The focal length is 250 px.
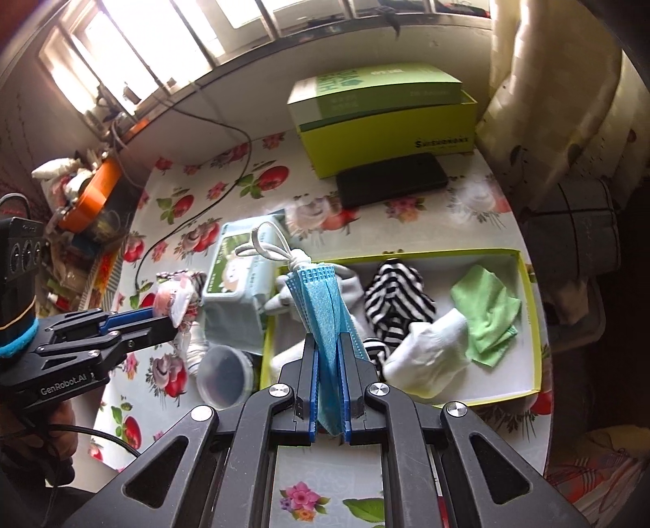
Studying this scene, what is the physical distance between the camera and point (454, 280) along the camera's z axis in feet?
0.826

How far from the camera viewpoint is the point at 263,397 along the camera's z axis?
0.076 meters

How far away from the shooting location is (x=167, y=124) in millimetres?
433

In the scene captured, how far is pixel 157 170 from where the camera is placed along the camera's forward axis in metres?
0.507

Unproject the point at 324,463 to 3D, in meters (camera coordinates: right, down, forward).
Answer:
(0.000, 0.199, 0.212)

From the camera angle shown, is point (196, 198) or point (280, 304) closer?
point (280, 304)

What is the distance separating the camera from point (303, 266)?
11.7 cm

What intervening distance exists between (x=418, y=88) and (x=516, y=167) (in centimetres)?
23.0

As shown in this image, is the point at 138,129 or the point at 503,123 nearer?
the point at 503,123

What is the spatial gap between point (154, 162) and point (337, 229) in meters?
0.588

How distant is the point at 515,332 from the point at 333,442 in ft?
0.733

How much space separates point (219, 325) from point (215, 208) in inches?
11.00

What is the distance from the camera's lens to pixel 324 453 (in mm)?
217

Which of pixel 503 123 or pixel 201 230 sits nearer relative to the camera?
pixel 503 123

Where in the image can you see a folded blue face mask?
(325, 309)

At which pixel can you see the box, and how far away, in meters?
(528, 280), 0.194 meters

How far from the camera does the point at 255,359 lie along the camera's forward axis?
0.256 m

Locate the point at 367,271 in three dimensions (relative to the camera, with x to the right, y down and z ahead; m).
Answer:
(0.047, -0.005, 0.272)

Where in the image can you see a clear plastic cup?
(224, 374)

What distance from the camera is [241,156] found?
51.8 cm

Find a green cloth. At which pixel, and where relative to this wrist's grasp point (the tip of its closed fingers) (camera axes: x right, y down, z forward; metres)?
[488,317], offset (0.165, 0.005, 0.083)

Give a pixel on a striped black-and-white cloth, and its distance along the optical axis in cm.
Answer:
(396, 301), 23.4 cm
